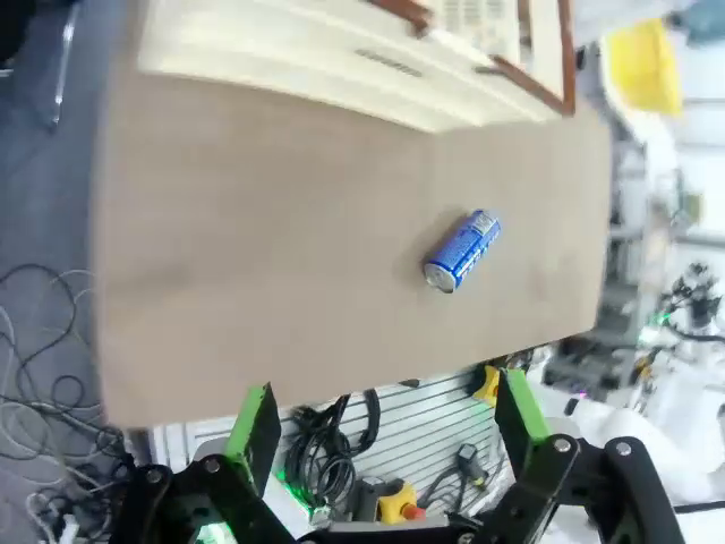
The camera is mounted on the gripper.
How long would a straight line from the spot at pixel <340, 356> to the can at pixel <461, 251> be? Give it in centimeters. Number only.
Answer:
21.0
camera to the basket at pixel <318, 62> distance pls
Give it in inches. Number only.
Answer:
12.1
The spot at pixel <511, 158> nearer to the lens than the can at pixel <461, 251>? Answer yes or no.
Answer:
no
